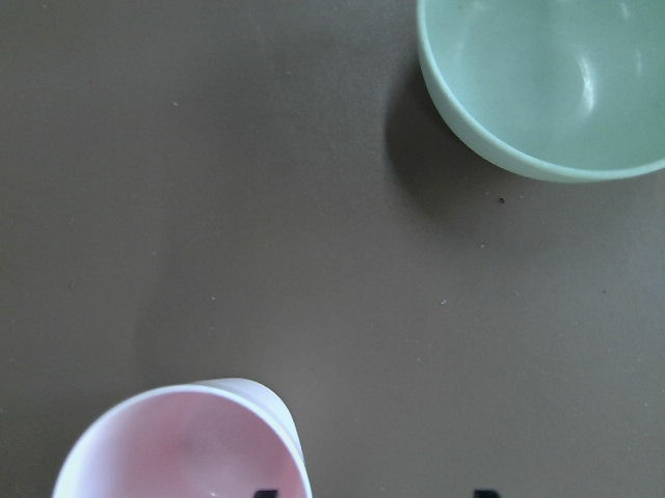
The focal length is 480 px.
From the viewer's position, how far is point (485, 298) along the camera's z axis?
231mm

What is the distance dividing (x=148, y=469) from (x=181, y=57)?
0.194 m

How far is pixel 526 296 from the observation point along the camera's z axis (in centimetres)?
23.1

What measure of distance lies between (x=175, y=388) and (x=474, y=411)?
0.455ft

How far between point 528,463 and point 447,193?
0.433ft

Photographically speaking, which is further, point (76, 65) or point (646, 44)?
point (76, 65)

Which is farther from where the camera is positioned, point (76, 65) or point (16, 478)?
point (76, 65)

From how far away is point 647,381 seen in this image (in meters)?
0.227

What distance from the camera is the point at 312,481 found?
0.718 ft

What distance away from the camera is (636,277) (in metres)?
0.233

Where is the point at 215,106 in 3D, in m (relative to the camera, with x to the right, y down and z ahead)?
(-0.059, -0.071, 0.241)

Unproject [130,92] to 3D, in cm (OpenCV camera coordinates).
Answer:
(-10.2, -7.8, 24.1)

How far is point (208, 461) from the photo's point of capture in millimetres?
219

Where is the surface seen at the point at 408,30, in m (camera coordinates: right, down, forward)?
(0.039, -0.112, 0.248)

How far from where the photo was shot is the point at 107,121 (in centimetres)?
23.9

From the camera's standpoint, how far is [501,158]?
0.638 feet

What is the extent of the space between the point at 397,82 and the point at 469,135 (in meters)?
0.067

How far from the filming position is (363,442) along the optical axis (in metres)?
0.221

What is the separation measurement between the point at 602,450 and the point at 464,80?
7.31 inches

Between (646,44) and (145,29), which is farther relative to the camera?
(145,29)

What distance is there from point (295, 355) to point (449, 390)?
0.074 m
